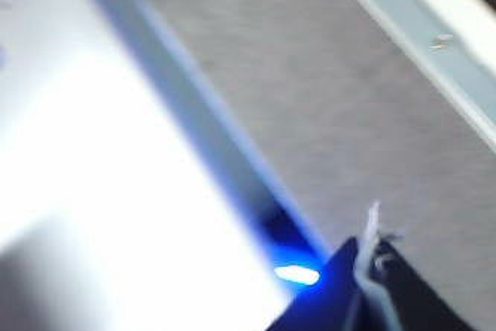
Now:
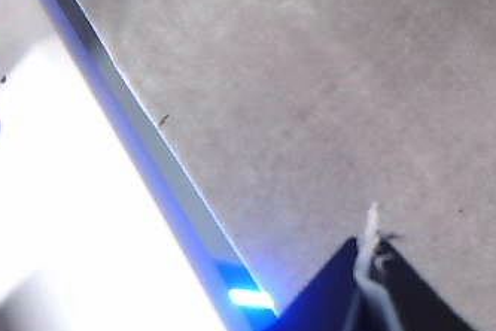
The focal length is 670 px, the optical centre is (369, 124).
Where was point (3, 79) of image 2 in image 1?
[6, 6]
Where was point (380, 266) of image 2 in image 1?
on the gripper
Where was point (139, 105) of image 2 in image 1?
[173, 44]
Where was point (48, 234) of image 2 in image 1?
[67, 174]
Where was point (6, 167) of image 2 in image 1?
[13, 101]
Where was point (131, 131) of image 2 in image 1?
[163, 71]
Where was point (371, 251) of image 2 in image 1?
on the gripper
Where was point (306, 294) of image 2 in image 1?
on the gripper
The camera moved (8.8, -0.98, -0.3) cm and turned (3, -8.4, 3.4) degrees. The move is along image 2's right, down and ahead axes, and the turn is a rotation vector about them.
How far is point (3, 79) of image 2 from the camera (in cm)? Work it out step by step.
In image 1: (6, 6)
Lens distortion: small
With the camera's turn undone = (6, 6) rotated by (-3, 8.4, -3.4) degrees = (122, 66)
Parallax in x = 122 - 3 = 119 px
Pixels from centre = 122 - 369 = -247 px
Depth = (focal length × move right - pixels from centre × move ahead) / parallax = (670 × 8.8 - (-247) × (-0.3)) / 119 = (5896 - 74.1) / 119 = 5821.9 / 119 = 48.9 cm
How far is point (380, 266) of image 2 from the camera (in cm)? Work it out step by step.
In image 1: it moves with the camera, so can't triangulate
Depth by eye ≈ 11.4 cm
